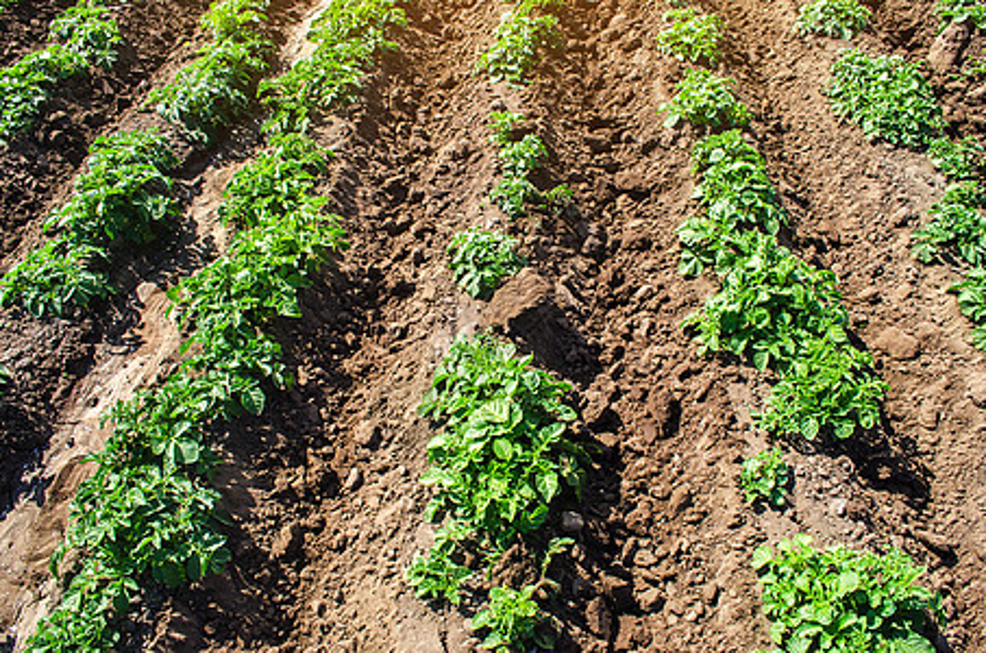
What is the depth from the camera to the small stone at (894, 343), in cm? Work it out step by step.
Edges: (878, 333), (918, 355)
Actual span parallel to the image plane ≈ 33.0 cm
Span in pixels = √((918 − 878)² + (355 − 333)²) = 46 px
Focal length ≈ 660 px
Depth = focal length × actual span ÷ span in pixels = 660 × 33.0 ÷ 46 = 473.5 cm
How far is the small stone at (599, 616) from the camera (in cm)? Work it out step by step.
Edges: (598, 596), (609, 642)
Actual span parallel to the image plane ≈ 26.7 cm
Span in pixels = √((609 − 598)² + (642 − 596)²) = 47 px
Depth = focal length × actual span ÷ span in pixels = 660 × 26.7 ÷ 47 = 374.9 cm
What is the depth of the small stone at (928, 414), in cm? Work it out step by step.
Edges: (929, 399), (929, 430)
Actual span parallel to the image plane ≈ 20.7 cm
Span in pixels = 430 − 399 = 31 px
Depth = focal length × actual span ÷ span in pixels = 660 × 20.7 ÷ 31 = 440.7 cm
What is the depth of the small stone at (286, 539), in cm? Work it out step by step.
Edges: (298, 523), (275, 557)
Actual span parallel to the image plane ≈ 26.9 cm
Span in pixels = √((298 − 275)² + (557 − 523)²) = 41 px
Depth = focal length × actual span ÷ span in pixels = 660 × 26.9 ÷ 41 = 433.0 cm
